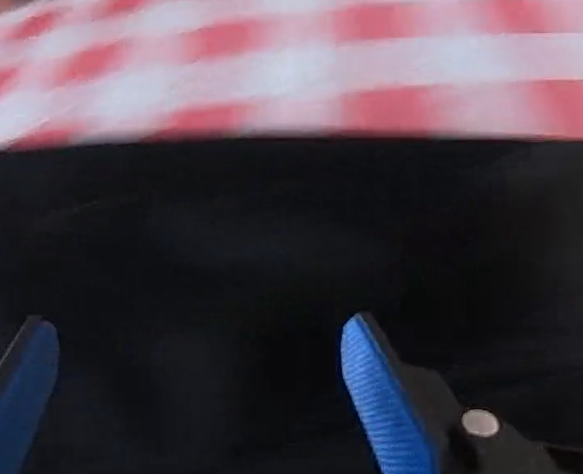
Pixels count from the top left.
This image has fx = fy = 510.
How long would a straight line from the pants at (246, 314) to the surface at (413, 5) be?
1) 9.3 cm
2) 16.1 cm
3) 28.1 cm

3) 28.1 cm

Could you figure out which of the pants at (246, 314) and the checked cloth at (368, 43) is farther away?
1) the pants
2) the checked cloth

2) the checked cloth

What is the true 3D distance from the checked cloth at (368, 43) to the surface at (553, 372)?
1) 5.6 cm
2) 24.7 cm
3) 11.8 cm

2) 24.7 cm

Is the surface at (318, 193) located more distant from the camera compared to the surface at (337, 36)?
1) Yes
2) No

2) No

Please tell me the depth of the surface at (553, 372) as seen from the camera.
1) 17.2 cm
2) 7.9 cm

1) 17.2 cm

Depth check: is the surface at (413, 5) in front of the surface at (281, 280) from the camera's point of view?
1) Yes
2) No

2) No

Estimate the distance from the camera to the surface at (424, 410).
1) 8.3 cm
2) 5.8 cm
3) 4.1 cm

1) 8.3 cm

